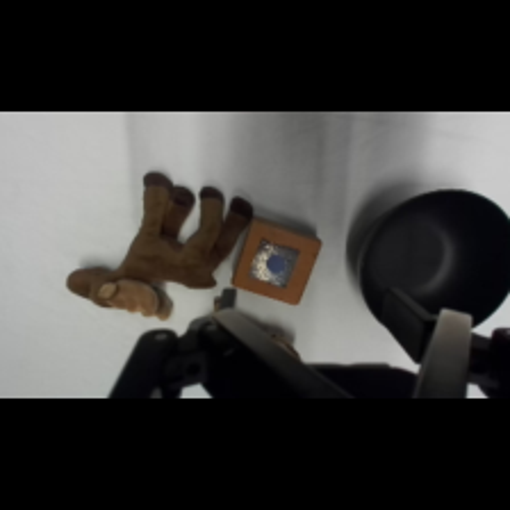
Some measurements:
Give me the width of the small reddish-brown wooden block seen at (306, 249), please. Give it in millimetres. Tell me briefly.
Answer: Approximately 89mm.
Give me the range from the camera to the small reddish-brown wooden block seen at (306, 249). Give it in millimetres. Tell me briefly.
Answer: Its depth is about 339mm.
